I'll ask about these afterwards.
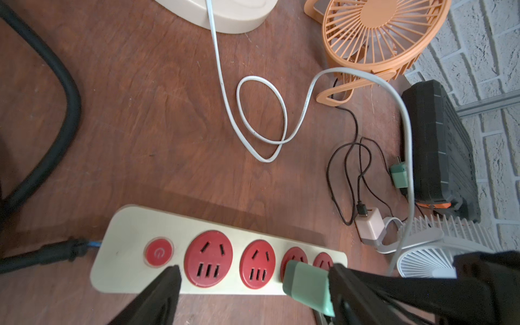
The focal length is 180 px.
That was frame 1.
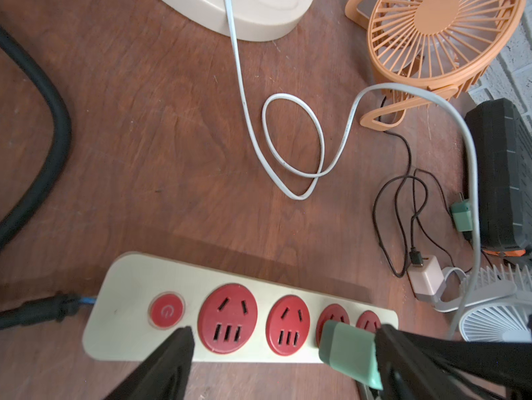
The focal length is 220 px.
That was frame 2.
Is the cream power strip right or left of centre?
left
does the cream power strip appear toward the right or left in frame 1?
left
